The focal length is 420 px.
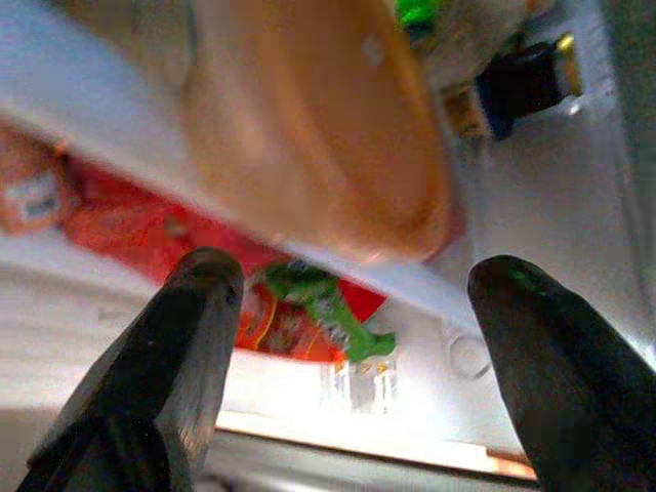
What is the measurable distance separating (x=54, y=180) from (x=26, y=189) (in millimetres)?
15

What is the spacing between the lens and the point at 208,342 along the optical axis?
0.235 ft

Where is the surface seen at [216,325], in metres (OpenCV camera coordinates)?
(-0.021, 0.015, 0.077)

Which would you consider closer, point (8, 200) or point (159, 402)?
point (159, 402)

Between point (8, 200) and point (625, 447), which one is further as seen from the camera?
point (8, 200)

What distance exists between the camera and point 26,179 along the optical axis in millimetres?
205

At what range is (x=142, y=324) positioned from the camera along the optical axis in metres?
0.066

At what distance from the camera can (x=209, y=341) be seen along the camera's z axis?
72 millimetres

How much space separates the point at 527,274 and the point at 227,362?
0.065 m

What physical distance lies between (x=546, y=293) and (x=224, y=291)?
6.1 centimetres

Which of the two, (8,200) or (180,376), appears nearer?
(180,376)

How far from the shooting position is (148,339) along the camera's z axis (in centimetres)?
6.3

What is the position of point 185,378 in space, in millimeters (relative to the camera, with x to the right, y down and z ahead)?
(-22, 20, 61)

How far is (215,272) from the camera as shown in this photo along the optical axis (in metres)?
0.086

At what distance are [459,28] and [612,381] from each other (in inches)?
13.78

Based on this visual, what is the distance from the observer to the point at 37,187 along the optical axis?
0.690 feet

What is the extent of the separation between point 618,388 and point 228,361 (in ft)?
0.229

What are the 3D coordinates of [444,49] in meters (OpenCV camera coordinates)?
(0.093, -0.161, 0.348)

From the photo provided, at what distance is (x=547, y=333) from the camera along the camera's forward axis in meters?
0.070

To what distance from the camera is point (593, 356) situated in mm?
63

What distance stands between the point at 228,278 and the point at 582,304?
0.067m
